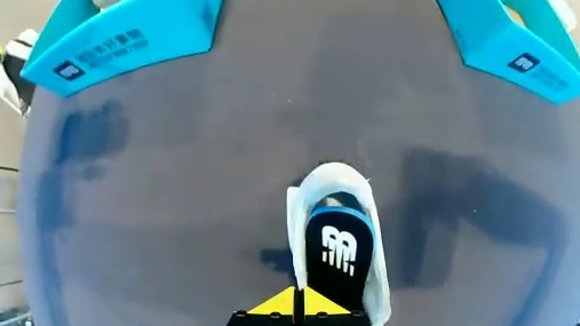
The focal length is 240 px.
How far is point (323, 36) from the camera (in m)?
0.29
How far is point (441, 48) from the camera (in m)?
0.29
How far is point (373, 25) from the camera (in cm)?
29.0
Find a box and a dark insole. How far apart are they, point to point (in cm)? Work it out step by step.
Box: at (142, 21), depth: about 18.6 cm
Dark insole: at (338, 236), depth: about 18.4 cm
Difference across the image: about 33.5 cm
Depth difference = 18.6 - 18.4 = 0.2 cm
Total distance = sqrt(difference across the image^2 + depth difference^2) = sqrt(33.5^2 + 0.2^2) = 33.5 cm
